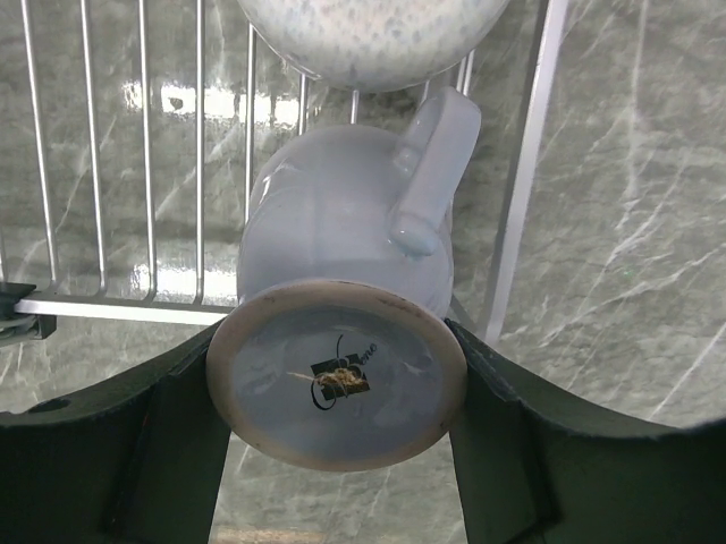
The depth at point (65,337) is 27.2 centimeters.
A string stretched from point (345,215) to point (652,349) would measure 28.8 centimeters.
The z-distance from the camera to point (539,508) is 6.7 centimeters.
Comparing how far point (652,349) and point (540,156) are from the camera, the nearer is point (540,156).
From the lens, point (345,215) is about 12.1 centimeters away.
The segment joining point (540,156) and point (112,428) has a length of 25.8 centimeters.
